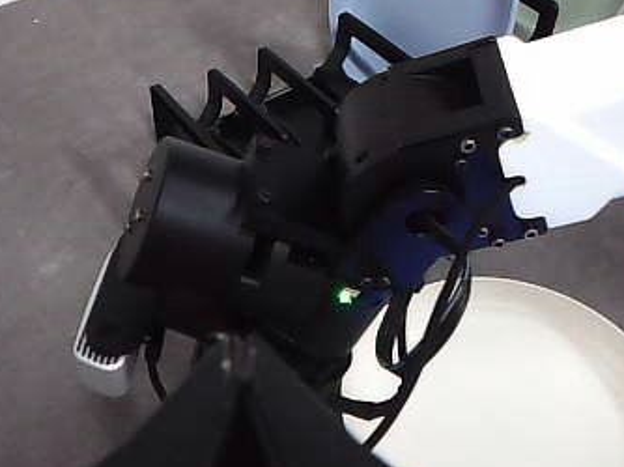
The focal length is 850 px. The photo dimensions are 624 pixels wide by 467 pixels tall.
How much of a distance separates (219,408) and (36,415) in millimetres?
477

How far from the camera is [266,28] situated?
825mm

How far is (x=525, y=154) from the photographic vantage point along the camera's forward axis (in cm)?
31.8

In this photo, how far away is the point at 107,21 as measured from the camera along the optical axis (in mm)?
832

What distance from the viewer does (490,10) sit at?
64.9cm

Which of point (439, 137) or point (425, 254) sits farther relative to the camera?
point (425, 254)

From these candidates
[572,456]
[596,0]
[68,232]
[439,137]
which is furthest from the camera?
[596,0]

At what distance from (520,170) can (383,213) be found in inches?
2.08

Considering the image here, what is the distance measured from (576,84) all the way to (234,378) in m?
0.233

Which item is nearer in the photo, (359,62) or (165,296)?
(165,296)

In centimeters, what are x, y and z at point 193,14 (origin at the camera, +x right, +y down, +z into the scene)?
(-11.9, -22.2, 84.1)

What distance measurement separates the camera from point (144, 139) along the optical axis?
0.719 m

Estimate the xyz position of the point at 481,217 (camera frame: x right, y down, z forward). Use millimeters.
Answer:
(65, -6, 336)

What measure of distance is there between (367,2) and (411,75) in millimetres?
410

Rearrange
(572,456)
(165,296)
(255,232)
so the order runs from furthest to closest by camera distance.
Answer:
(572,456), (165,296), (255,232)

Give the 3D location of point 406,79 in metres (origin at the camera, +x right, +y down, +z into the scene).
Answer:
(0.038, -0.062, 0.341)

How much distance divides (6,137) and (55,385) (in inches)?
10.26

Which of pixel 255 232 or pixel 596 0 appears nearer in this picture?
pixel 255 232

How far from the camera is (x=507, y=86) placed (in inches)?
12.43

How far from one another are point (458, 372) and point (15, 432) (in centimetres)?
28.7

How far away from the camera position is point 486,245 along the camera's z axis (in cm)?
36.0

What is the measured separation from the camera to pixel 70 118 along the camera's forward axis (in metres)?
0.734

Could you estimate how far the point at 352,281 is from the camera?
35.7 cm
